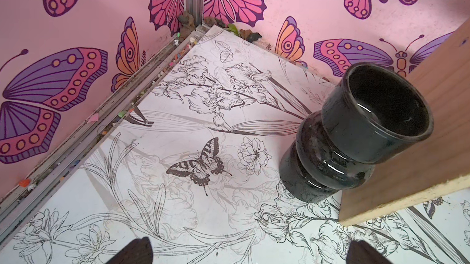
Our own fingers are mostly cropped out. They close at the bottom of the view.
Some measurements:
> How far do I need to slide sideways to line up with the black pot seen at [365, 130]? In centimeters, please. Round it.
Best guess: 10 cm to the right.
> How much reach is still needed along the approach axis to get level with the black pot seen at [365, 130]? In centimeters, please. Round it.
10 cm.
